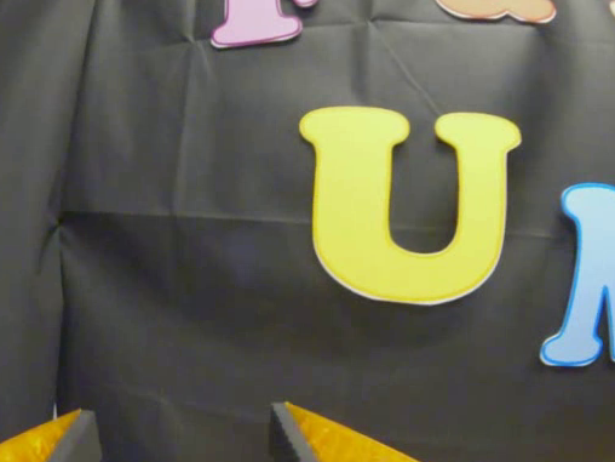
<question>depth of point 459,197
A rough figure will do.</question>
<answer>583 mm</answer>
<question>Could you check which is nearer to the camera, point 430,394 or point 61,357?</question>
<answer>point 430,394</answer>
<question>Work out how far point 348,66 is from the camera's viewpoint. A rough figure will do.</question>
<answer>633 mm</answer>
